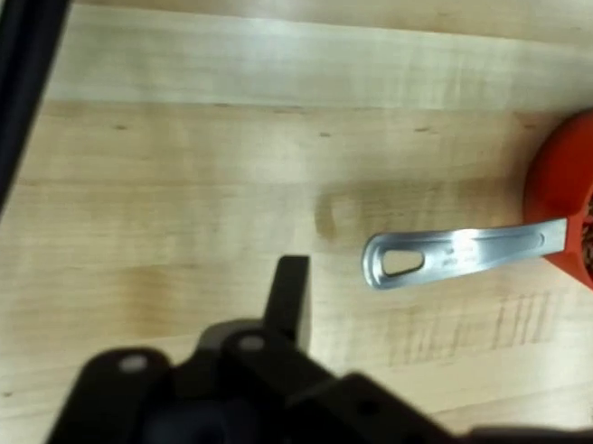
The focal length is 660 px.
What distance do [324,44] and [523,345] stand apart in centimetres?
16.1

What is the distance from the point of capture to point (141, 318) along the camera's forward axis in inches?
8.87

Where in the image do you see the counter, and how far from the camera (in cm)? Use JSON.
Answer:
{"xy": [201, 187], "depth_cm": 21.7}

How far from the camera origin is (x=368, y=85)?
220mm

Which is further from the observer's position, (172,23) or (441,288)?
(441,288)

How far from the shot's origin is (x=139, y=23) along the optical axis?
0.644 ft

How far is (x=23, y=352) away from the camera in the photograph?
218 mm

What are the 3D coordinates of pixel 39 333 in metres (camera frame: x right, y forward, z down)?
(-0.079, 0.217, 0.035)

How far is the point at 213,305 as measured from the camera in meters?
0.23

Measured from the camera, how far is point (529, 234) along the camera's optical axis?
0.22m

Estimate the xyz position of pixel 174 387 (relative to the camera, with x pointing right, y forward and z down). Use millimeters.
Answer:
(-20, 112, 27)

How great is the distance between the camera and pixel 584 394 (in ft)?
1.01

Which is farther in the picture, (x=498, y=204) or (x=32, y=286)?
(x=498, y=204)

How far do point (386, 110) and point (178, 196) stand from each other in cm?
7.5

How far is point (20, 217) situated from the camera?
0.672 feet

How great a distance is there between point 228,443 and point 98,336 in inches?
4.61

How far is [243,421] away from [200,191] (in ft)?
0.37

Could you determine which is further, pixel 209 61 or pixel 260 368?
pixel 209 61
